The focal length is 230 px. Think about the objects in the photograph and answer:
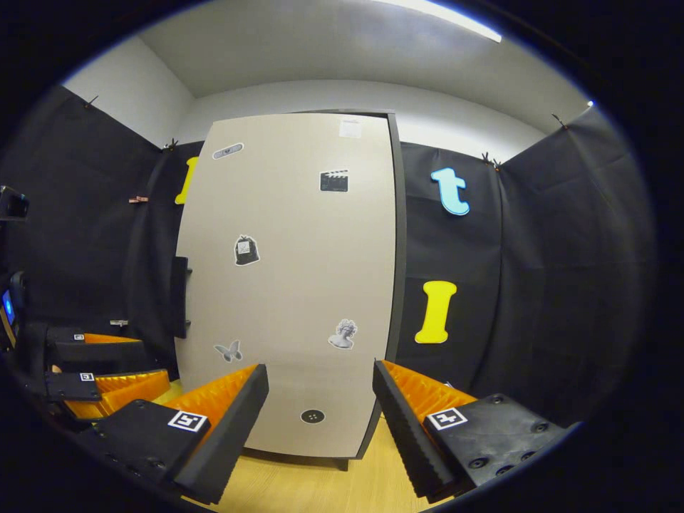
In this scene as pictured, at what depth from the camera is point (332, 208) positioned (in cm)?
35.0

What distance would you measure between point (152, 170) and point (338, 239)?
140.3 centimetres

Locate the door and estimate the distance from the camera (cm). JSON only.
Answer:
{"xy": [294, 271], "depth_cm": 33.7}

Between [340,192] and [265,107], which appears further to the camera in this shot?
[265,107]

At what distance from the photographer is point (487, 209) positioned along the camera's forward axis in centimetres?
98.3

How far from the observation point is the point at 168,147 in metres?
0.990

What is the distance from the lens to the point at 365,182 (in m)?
0.355

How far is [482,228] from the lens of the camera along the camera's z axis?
973 mm

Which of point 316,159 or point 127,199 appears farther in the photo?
point 127,199

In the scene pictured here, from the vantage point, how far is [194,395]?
0.079 m

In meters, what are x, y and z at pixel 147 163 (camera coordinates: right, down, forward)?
(-1.149, -0.663, 0.889)

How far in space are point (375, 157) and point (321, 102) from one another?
136.5cm

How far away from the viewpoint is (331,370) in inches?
12.49

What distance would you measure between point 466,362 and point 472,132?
1612 mm

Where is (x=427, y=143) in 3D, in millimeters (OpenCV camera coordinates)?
(532, -762, 1150)

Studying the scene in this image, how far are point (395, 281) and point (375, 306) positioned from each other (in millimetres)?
50

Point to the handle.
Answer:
(181, 296)

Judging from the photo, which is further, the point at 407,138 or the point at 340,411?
the point at 407,138

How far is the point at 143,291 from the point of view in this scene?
0.824 m
